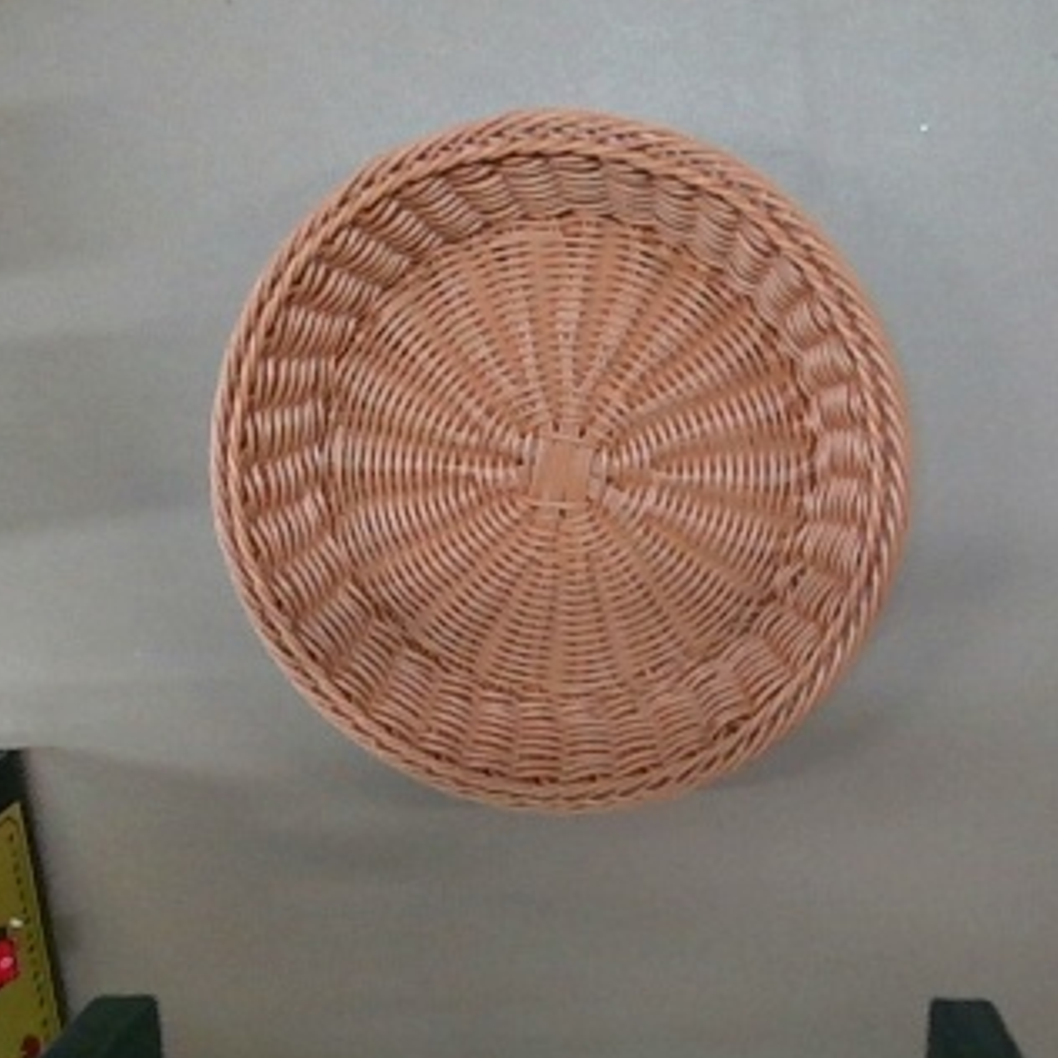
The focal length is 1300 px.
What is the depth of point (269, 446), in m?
0.561
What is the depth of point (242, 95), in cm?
56.2
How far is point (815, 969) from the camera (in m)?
0.651
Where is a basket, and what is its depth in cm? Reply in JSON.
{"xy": [564, 450], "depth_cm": 58.1}
